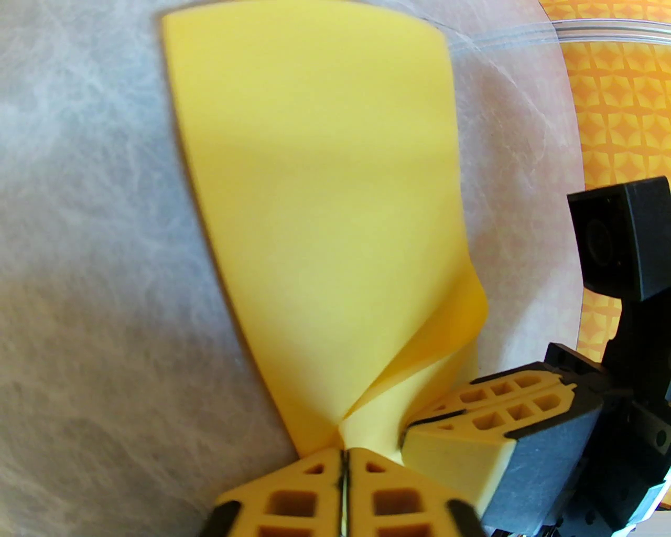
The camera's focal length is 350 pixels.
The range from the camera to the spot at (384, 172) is 0.092m.
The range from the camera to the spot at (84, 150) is 0.045m.
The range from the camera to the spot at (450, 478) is 0.097m.
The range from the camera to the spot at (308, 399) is 0.085m.
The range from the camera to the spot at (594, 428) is 0.087m.
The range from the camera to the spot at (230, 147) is 0.063m.
